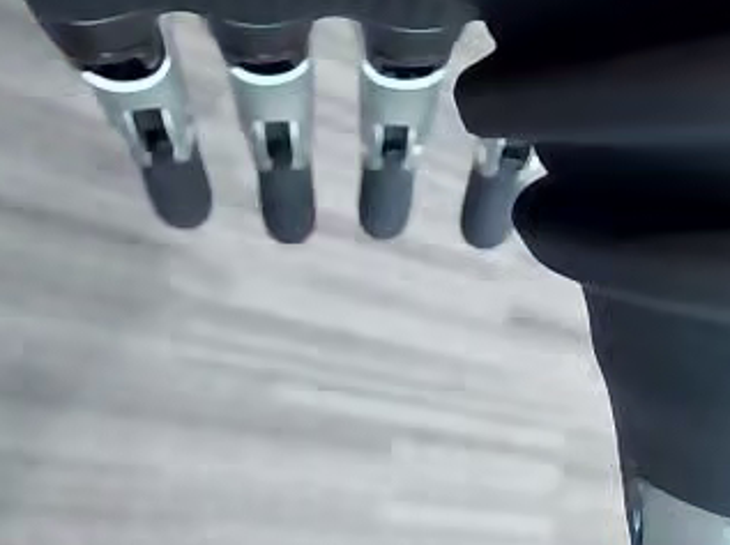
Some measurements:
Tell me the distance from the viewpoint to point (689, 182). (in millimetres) About 78 millimetres
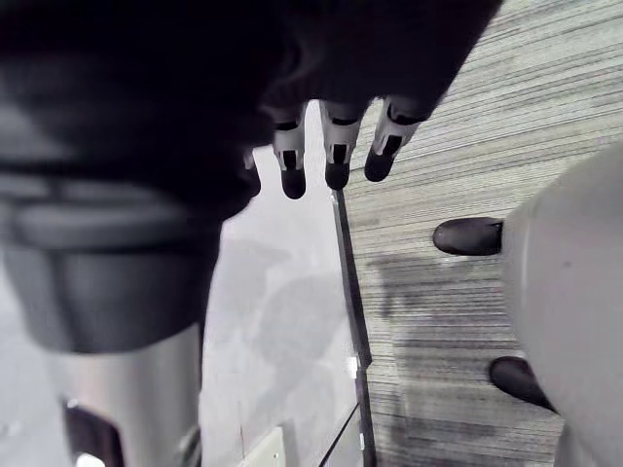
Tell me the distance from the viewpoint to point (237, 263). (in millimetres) About 397 millimetres
